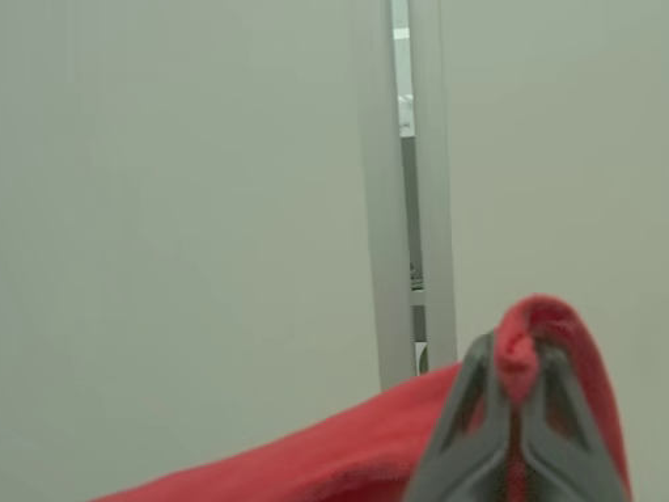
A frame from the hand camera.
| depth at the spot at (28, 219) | 33.4 inches |
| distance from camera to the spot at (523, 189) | 24.7 inches |
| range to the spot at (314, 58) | 28.0 inches |
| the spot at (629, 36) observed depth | 23.2 inches |
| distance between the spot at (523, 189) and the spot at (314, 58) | 10.2 inches |
